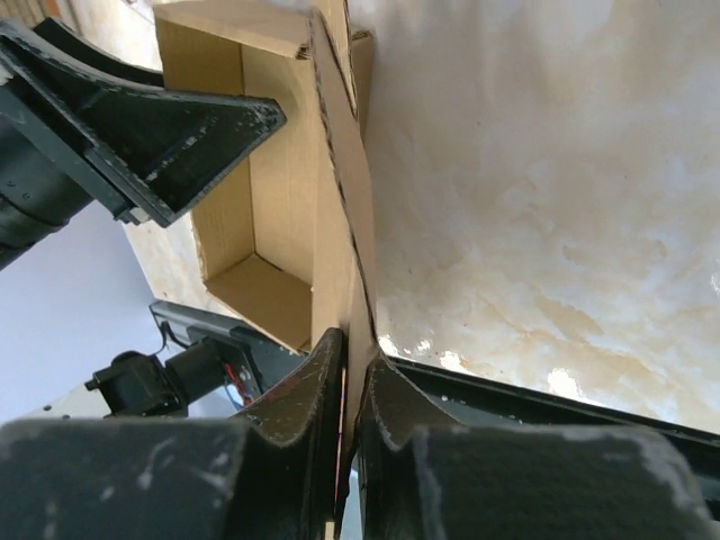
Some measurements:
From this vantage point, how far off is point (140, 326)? Depth: 79.5 centimeters.
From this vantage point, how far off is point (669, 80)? Depth: 13.0 centimeters.
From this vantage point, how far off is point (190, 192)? Depth: 22.7 centimeters.
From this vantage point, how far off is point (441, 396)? Depth: 27.4 centimeters.
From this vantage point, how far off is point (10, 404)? Depth: 67.9 centimeters.
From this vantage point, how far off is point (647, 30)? Depth: 13.0 centimeters.
